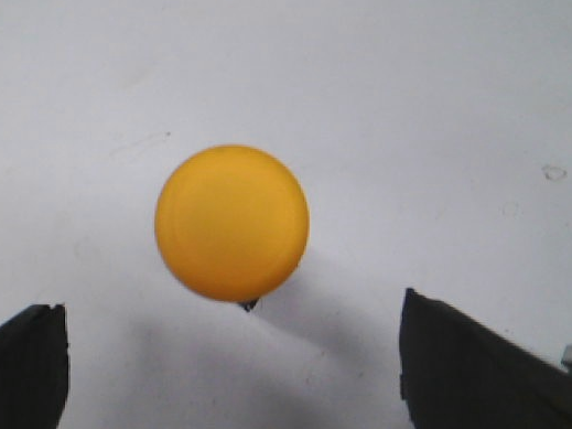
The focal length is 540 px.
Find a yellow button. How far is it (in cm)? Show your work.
Position in the image: (230, 222)
Edge pixels: (197, 293), (267, 153)
Apparent span = √((267 - 197)² + (293 - 153)²) = 157 px
Actual span ≈ 3.9 cm
Distance from the camera = focal length · actual span / apparent span = 540 · 3.9 / 157 = 13.4 cm
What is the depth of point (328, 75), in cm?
22.2
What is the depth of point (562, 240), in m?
0.211
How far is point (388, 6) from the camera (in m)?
0.228
